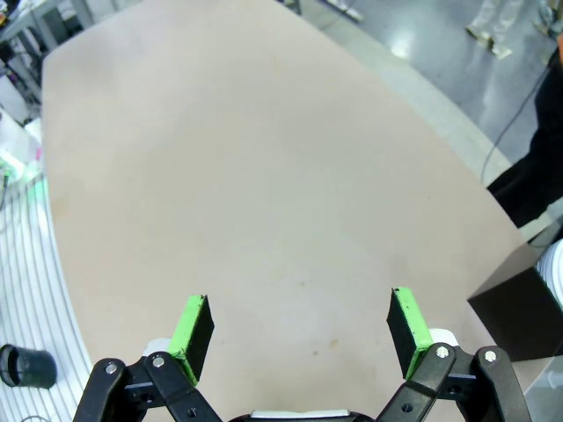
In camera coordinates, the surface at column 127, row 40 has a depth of 62.9 cm.
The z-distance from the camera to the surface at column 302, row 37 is 57.2 cm.
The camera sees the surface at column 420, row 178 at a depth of 42.4 cm.
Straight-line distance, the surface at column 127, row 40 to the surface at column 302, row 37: 42.6 cm.
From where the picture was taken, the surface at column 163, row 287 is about 37.9 cm away.
